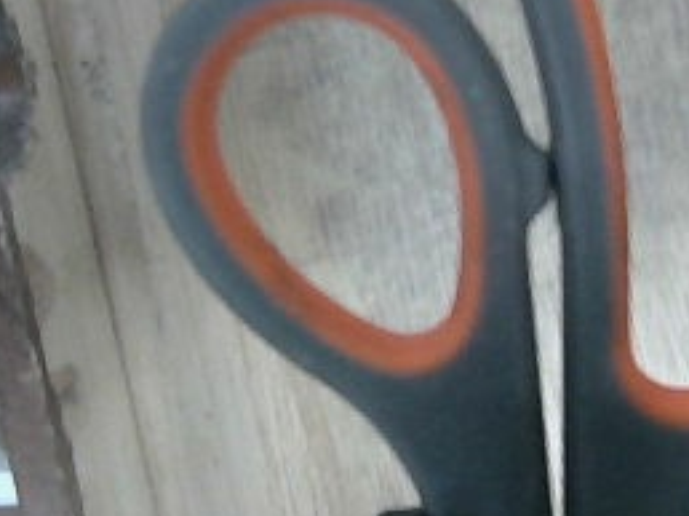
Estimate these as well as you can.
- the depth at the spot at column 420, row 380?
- The camera is 14.0 cm from the spot at column 420, row 380.
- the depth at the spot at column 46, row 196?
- The camera is 23.3 cm from the spot at column 46, row 196.
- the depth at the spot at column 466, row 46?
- The camera is 13.4 cm from the spot at column 466, row 46.
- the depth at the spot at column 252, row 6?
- The camera is 13.6 cm from the spot at column 252, row 6.
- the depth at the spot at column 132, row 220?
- The camera is 25.2 cm from the spot at column 132, row 220.
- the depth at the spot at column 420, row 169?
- The camera is 27.2 cm from the spot at column 420, row 169.
